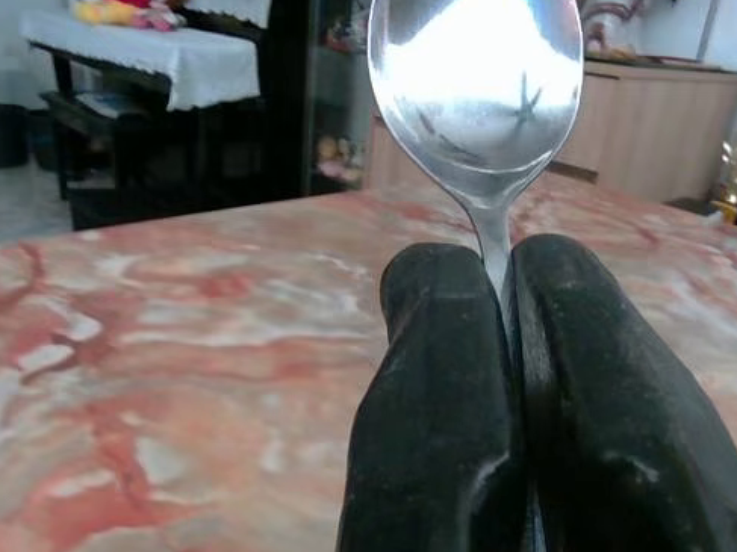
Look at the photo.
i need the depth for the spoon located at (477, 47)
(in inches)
4.4 inches
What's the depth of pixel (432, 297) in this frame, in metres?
0.076 metres
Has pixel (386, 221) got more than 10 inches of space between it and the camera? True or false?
True
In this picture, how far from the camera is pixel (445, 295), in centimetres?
7.6 centimetres
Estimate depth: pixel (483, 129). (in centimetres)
11.0 centimetres
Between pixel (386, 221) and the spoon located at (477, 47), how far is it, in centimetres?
53.0 centimetres
